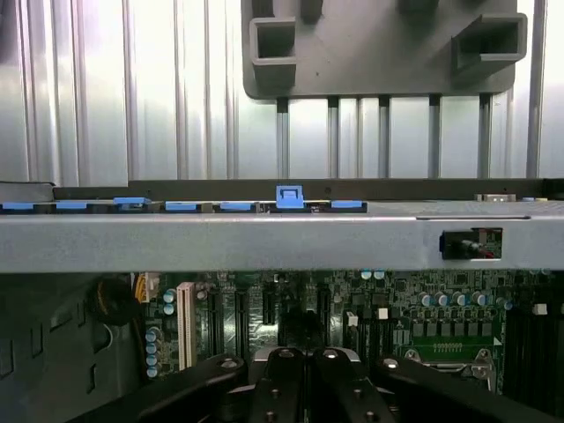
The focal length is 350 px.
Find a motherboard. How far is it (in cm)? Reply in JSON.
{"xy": [439, 319], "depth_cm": 26.0}
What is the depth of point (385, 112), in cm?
27.1
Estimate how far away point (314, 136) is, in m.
0.270
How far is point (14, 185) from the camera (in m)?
0.225
